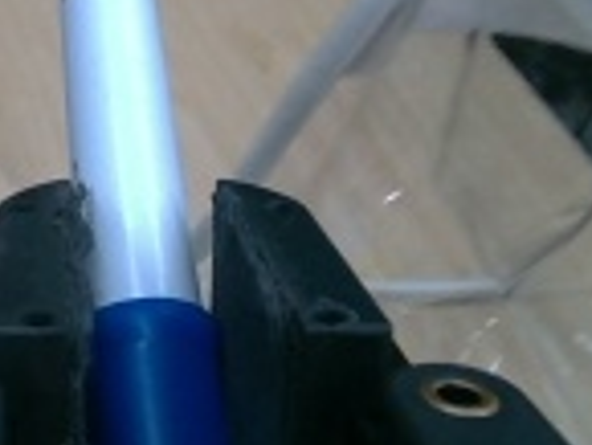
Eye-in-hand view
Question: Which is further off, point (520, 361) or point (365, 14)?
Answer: point (520, 361)

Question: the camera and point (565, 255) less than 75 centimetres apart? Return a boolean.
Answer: true

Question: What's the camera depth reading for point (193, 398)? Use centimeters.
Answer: 9.1 centimetres

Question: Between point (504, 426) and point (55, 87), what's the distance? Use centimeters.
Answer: 37.8 centimetres

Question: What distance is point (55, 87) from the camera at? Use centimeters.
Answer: 41.6 centimetres

